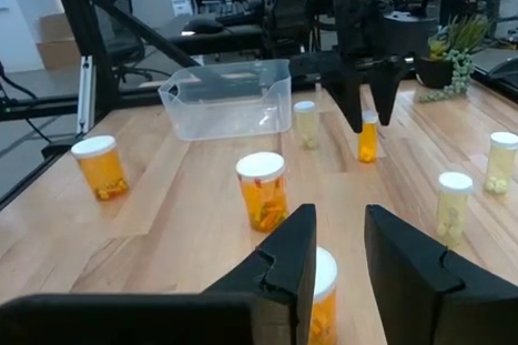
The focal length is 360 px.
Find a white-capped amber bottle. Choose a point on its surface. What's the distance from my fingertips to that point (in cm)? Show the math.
Where the fingertips would meet: pixel (347, 218), depth ≈ 10.9 cm
White-capped amber bottle: pixel (504, 139), depth ≈ 35.4 cm
Ahead = object depth − fingertip depth = 35.4 − 10.9 = 24.5 cm
Right of the fingertips ≈ 17.9 cm
Down from the fingertips ≈ -3.6 cm
Straight-line distance = √(ahead² + right² + down²) = √(24.5² + 17.9² + (-3.6)²) = 30.6 cm
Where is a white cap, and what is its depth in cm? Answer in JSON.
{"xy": [94, 146], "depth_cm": 39.7}
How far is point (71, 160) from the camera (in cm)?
52.1
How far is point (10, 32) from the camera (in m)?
4.37
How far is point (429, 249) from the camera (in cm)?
7.5
